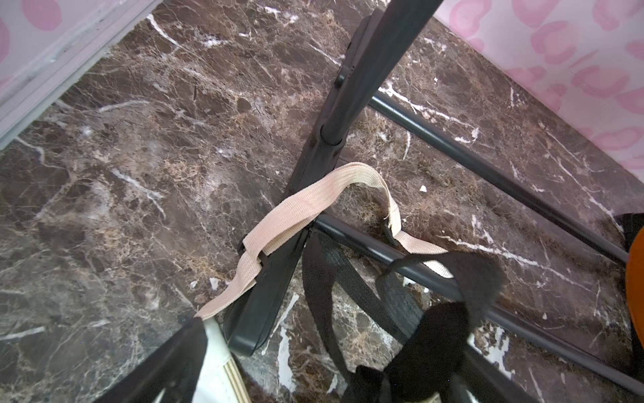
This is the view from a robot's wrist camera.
The camera depth at the cream strap @ column 313, row 202 is 206 mm.
Along the camera's viewing axis, the spot at pixel column 171, row 263 is 197 mm out.
The cream strap @ column 313, row 202 and the spot at pixel column 56, row 158 sit about 222 mm from each other.
Judging by eye, the spot at pixel column 138, row 348 is 178 mm from the camera.
Of the spot at pixel column 434, row 324 and the spot at pixel column 291, row 321, the one farther from the camera is the spot at pixel column 291, row 321.
Taking depth into account, the spot at pixel column 291, row 321 and the spot at pixel column 434, row 324 are 154 mm apart.
